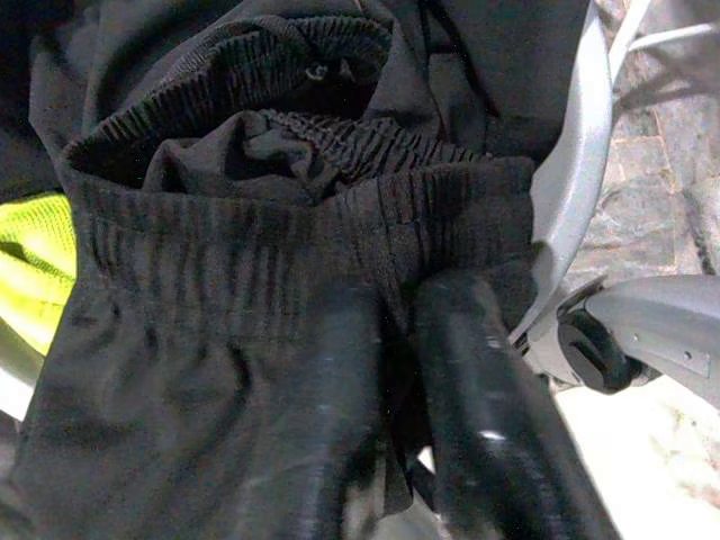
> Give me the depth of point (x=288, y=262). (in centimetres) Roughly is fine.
11
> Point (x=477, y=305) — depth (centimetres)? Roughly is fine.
8
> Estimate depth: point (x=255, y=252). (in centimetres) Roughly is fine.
11
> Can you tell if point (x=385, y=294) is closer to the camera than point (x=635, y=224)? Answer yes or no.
yes
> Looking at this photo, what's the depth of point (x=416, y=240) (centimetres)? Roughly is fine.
10
